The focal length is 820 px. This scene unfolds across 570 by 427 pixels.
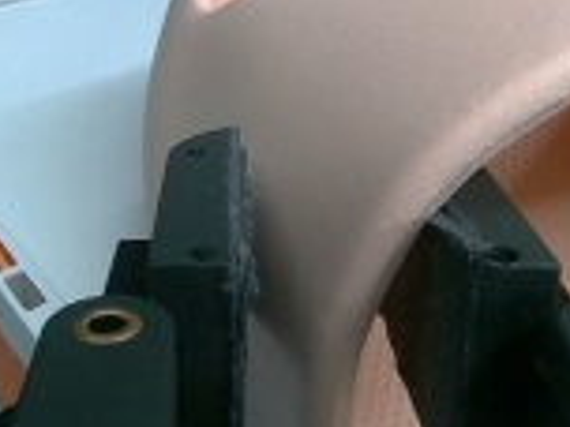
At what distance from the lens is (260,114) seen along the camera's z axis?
0.11 m

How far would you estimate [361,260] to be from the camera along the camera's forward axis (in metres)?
0.09

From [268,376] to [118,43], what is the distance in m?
0.16

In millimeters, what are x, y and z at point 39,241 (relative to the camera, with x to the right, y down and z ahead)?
(-52, 6, 170)

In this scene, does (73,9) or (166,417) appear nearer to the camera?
(166,417)

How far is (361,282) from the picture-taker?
8.5 centimetres

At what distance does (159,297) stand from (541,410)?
36mm

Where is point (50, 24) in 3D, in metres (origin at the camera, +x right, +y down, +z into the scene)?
(-0.070, -0.056, 0.235)

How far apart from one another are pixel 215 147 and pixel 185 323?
1.16 inches

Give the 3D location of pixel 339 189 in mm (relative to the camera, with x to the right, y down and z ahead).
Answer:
(6, -3, 89)

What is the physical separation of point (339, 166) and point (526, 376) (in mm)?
29

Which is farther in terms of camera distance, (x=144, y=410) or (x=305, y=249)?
(x=305, y=249)

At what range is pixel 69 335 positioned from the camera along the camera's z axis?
6.8cm

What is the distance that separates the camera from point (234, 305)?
7.8cm

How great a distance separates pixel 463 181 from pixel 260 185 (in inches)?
1.05

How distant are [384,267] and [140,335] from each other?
0.03 meters

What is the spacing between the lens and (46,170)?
0.615ft

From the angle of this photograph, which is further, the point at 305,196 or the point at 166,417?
the point at 305,196

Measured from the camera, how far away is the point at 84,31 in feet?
0.77

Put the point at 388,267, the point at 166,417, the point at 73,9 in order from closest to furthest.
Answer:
the point at 166,417, the point at 388,267, the point at 73,9

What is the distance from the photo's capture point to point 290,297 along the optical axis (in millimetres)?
91

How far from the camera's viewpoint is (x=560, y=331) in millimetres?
72

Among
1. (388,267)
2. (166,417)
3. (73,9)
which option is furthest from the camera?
(73,9)
